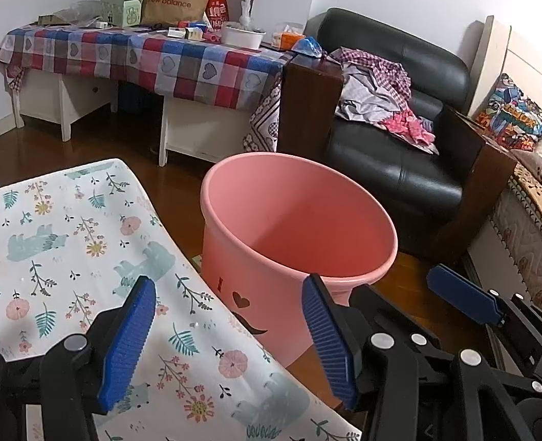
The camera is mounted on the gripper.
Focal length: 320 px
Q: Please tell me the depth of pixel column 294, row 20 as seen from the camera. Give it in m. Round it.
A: 1.31 m or so.
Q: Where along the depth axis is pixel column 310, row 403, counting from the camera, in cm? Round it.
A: I'd estimate 20 cm.
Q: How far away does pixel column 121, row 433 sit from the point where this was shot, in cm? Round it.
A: I'd estimate 15 cm.
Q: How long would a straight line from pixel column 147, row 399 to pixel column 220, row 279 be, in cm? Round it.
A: Looks like 15 cm.
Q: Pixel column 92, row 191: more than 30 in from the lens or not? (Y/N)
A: N
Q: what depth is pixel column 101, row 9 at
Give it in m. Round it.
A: About 1.07 m from the camera.
